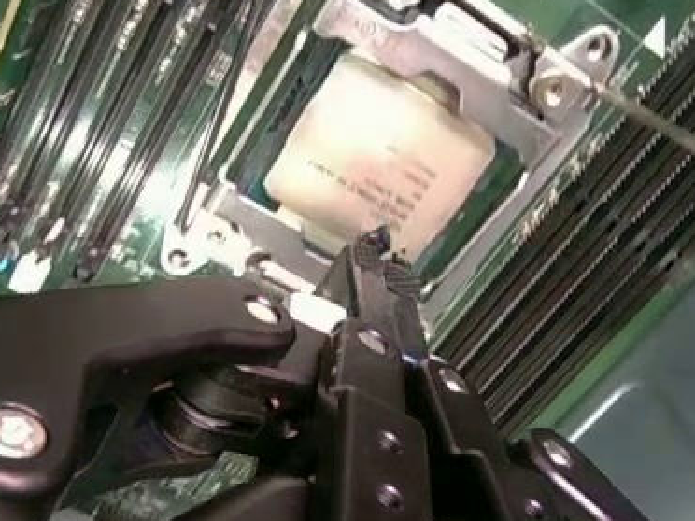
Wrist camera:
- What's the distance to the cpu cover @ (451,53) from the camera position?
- Approx. 163 millimetres.
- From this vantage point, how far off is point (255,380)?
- Approx. 111 millimetres.
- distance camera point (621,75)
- Approx. 174 millimetres.
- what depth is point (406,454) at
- Approx. 95 millimetres.
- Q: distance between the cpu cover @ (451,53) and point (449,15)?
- Approx. 7 millimetres.
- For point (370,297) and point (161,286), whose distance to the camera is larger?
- Point (370,297).
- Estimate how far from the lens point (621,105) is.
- Approx. 157 millimetres.
